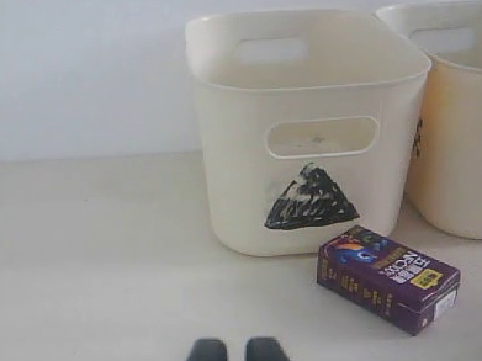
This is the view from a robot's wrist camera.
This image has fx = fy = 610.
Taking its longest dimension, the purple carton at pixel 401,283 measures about 4 in.
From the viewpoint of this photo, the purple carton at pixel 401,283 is 16 in away.
